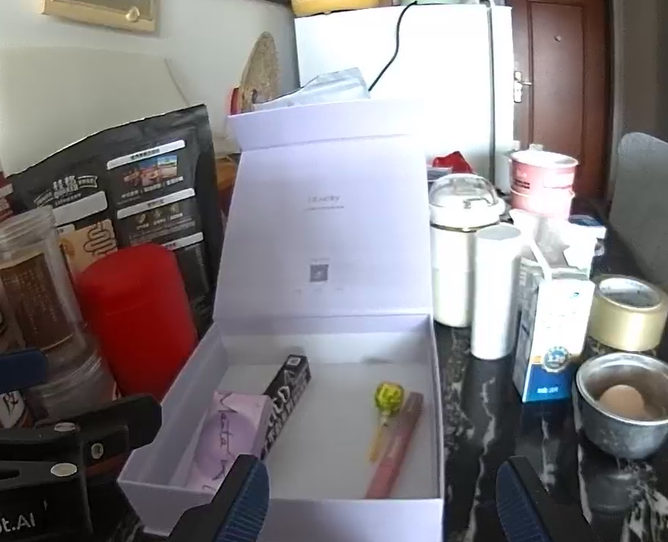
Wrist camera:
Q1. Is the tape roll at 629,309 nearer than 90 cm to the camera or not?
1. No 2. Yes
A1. 2.

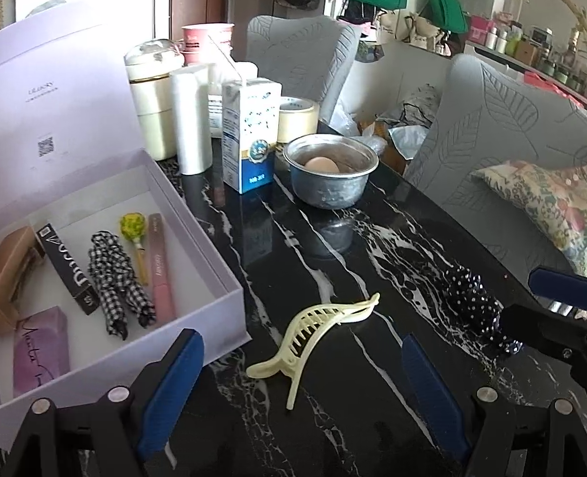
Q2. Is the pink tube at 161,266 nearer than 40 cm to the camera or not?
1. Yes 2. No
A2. 1.

